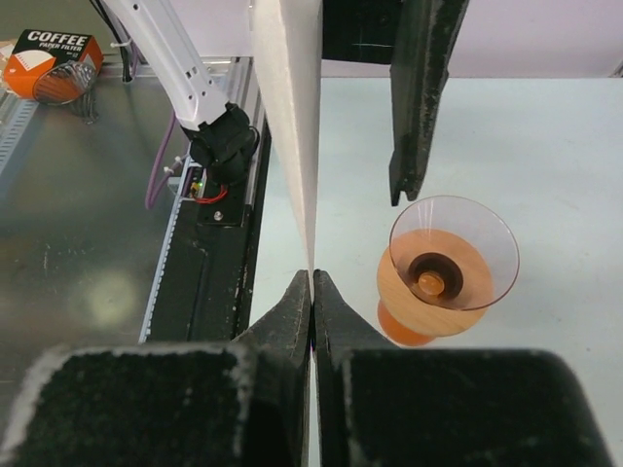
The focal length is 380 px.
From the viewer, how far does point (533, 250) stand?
56.2cm

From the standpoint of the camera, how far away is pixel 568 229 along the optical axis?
577 mm

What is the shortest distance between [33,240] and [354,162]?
542 mm

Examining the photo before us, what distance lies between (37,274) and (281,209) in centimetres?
38.9

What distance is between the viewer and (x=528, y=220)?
1.927 ft

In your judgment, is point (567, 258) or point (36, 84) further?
point (36, 84)

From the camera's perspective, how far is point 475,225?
375 mm

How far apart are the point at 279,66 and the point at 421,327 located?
0.335 metres

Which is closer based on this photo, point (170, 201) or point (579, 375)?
point (579, 375)

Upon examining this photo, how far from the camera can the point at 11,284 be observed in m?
0.573

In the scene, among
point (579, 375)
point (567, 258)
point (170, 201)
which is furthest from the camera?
point (170, 201)

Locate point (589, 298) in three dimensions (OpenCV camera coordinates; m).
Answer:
(0.381, 0.087, 0.524)

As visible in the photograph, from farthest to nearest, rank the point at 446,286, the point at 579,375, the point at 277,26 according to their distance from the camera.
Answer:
1. the point at 579,375
2. the point at 446,286
3. the point at 277,26

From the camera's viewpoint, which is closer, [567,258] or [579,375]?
[579,375]

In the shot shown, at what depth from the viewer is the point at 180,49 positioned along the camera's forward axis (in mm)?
449

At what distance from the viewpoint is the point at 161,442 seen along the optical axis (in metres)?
0.030

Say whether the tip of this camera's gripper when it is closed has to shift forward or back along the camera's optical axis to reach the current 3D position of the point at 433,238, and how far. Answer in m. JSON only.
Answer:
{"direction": "forward", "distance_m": 0.264}

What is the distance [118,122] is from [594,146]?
869 mm

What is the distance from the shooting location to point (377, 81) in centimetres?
75.0

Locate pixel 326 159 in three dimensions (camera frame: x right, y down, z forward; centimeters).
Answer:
(1.9, -13.3, 66.1)

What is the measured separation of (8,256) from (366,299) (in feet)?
1.855

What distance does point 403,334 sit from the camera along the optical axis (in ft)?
1.572

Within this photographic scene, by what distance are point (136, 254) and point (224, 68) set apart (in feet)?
1.429

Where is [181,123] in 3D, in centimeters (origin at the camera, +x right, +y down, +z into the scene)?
(-18.2, -15.3, 51.5)

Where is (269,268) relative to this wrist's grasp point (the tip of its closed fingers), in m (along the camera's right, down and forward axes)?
(-0.068, 0.032, 0.419)

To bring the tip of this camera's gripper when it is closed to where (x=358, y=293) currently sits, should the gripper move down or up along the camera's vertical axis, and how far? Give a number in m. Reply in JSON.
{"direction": "down", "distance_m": 0.065}

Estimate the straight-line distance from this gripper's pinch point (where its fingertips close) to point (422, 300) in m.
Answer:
0.264
